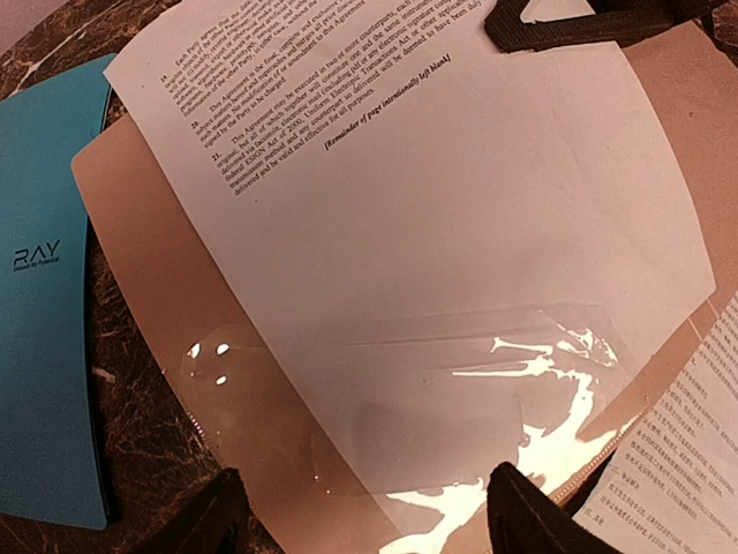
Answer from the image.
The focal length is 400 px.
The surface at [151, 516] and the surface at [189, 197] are 16.4 cm apart.
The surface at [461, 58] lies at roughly 15.1 cm from the camera.
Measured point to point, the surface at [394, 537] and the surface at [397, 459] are 3.8 cm apart.
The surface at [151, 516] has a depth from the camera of 15.5 cm.
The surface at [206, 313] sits 17.5 cm from the camera.
